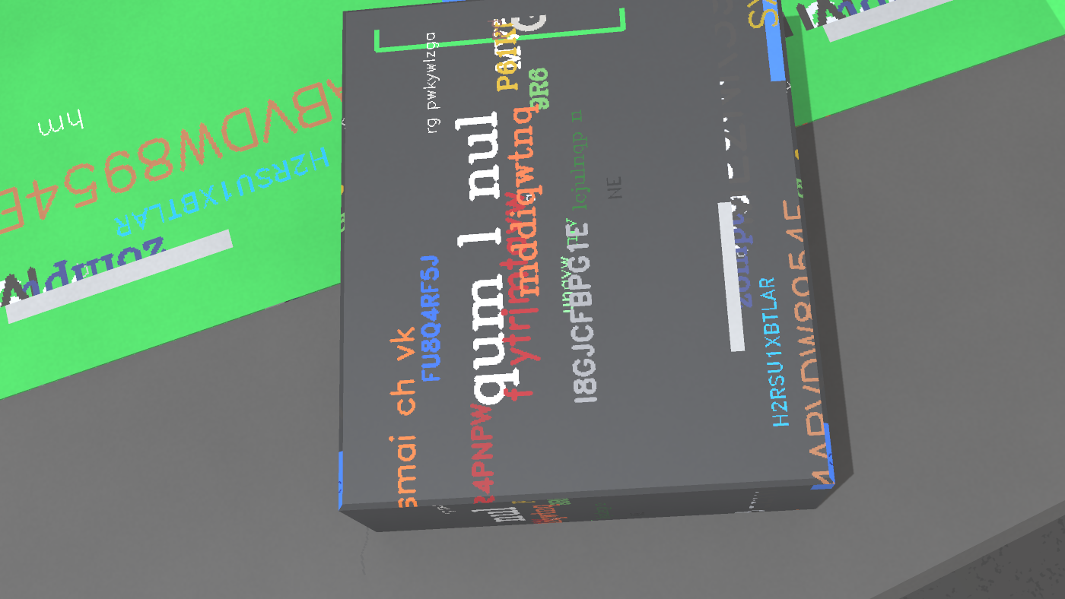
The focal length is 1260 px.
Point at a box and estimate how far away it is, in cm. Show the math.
Pixel: (573, 266)
Endpoints: (341, 270), (808, 245)
Size in pixels = √((808 - 341)² + (270 - 245)²) = 468 px
Physical size ≈ 7.1 cm
Depth = focal length × physical size / size in pixels = 1260 × 7.1 / 468 = 19.1 cm
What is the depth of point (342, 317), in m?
0.193
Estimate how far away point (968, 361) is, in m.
0.208
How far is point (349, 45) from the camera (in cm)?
20.7
